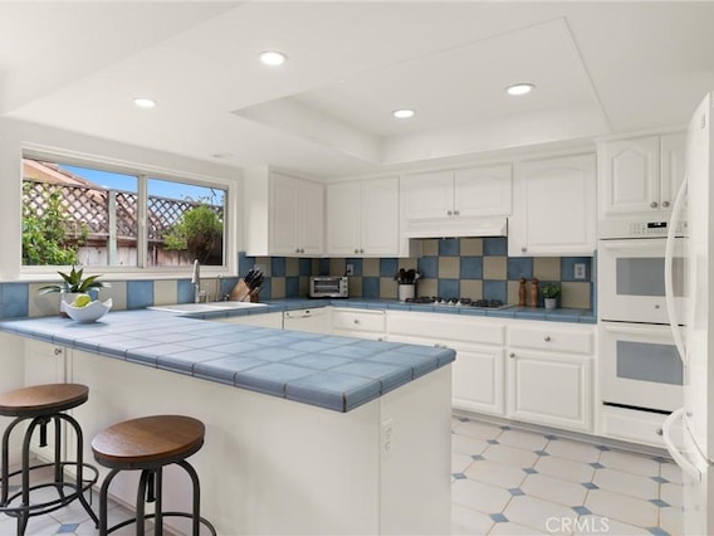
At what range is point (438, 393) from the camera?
1797mm

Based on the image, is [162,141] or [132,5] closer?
[132,5]

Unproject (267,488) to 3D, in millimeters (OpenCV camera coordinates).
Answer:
(-325, 797, 1649)

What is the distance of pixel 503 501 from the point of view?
237cm

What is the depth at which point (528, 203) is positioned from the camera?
3.53 metres

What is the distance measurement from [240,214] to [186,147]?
912 mm

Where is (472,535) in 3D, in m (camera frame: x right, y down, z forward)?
(0.51, 1.19, 2.06)

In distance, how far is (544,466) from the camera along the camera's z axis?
2.79 m

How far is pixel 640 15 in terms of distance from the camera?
166 cm

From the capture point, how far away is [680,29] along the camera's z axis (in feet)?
5.81

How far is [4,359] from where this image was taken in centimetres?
266

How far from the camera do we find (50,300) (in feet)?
9.42

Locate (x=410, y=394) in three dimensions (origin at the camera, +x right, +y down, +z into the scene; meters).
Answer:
(0.19, 0.44, 1.62)

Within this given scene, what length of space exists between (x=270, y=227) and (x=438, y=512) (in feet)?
9.19

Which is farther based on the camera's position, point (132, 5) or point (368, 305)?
point (368, 305)

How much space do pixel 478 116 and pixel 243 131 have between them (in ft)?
5.48

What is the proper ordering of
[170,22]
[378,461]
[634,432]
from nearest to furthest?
[378,461] < [170,22] < [634,432]

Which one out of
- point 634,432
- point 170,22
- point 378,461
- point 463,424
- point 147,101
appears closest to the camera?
point 378,461

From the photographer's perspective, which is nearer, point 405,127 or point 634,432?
point 634,432

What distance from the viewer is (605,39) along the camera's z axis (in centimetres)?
181

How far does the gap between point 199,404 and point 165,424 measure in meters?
0.18

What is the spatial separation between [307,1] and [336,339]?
1.34m

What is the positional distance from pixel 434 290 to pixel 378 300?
0.53 meters
